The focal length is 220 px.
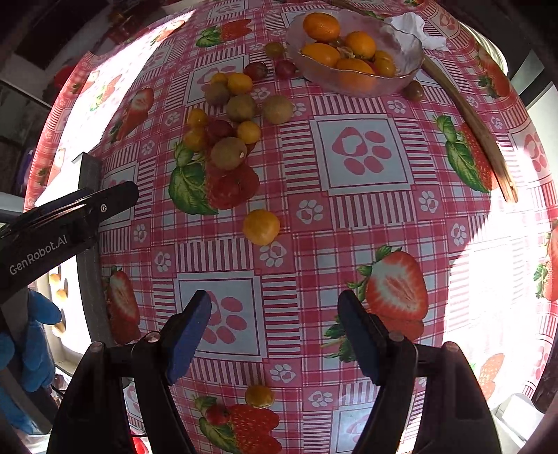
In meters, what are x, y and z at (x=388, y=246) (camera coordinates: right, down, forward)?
(0.083, 0.006, 0.140)

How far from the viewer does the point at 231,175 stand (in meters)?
0.162

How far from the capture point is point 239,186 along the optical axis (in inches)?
6.02

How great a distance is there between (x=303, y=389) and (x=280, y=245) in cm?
11.8

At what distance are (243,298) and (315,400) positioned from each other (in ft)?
0.346

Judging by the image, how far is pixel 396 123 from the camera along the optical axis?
0.482 ft

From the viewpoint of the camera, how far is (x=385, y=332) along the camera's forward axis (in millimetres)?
74

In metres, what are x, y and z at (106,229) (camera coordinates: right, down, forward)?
(-0.190, -0.010, 0.189)

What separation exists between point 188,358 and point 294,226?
4.36 inches

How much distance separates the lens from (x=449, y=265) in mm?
129

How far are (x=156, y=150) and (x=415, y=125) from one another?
0.254 m

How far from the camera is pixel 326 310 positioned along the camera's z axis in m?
0.144

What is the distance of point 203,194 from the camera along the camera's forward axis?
0.556 ft

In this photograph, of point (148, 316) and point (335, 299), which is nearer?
point (335, 299)

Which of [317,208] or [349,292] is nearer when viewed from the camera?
[349,292]

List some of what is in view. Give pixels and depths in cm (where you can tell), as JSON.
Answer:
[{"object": "yellow fruit", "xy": [261, 227], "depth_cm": 13.9}, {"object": "blue glove", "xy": [38, 345]}, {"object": "wooden stick", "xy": [470, 118]}]

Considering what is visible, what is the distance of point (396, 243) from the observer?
13.9 cm

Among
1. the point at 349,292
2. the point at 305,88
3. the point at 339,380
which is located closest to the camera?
the point at 349,292
